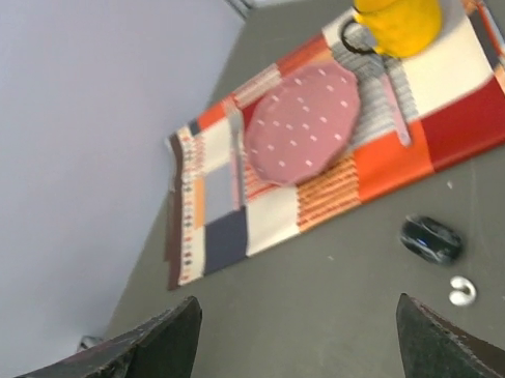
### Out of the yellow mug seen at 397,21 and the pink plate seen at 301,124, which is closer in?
the yellow mug

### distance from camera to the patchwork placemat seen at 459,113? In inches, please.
17.8 inches

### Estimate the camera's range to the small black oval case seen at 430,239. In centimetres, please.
40.7 centimetres

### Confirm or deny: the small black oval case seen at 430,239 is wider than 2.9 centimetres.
yes

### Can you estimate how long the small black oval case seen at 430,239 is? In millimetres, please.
64 millimetres

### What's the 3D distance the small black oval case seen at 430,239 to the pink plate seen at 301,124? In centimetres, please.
28.4 centimetres

